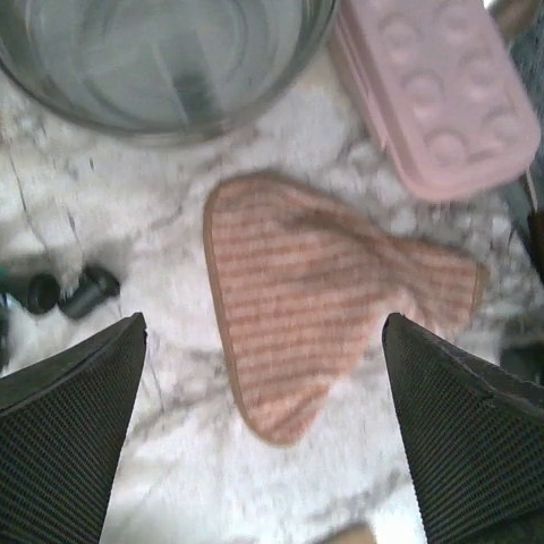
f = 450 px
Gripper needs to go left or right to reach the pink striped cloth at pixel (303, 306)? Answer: Right
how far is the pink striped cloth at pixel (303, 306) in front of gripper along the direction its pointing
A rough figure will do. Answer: 0.11 m
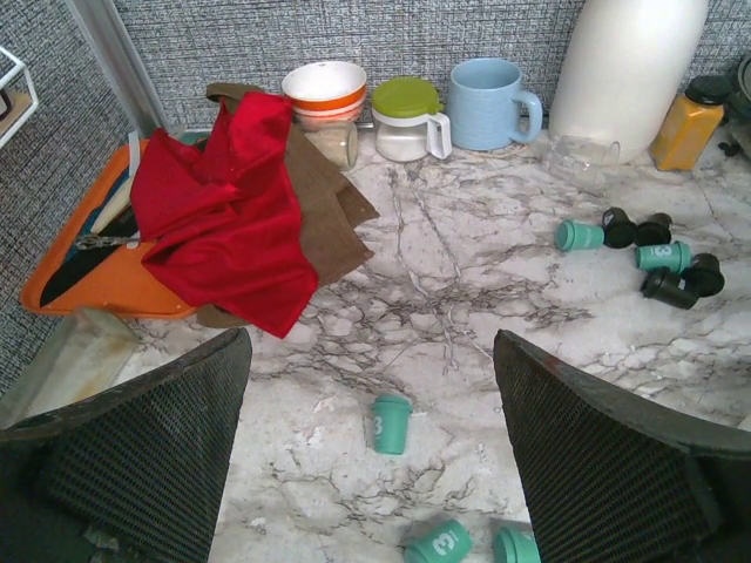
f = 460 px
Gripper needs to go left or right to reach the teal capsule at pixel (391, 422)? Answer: Right
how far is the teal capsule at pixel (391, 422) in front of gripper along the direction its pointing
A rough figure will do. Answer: 0.07 m
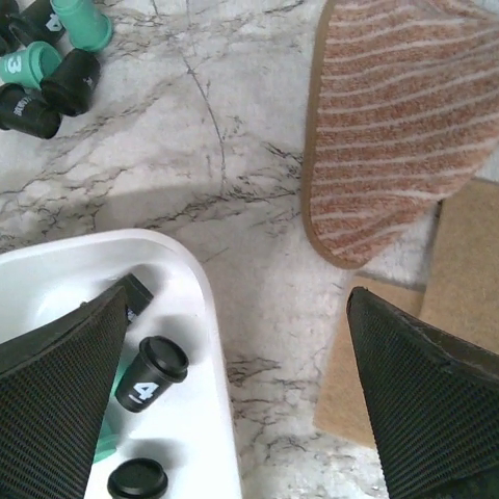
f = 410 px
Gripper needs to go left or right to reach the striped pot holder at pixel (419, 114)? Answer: Right
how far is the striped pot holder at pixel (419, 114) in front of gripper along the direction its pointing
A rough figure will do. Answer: 0.14 m
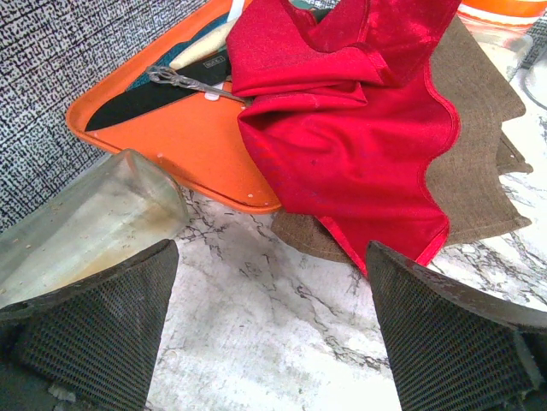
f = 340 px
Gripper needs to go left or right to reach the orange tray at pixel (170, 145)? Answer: Left
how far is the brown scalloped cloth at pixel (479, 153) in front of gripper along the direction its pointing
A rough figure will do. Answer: 0.13 m
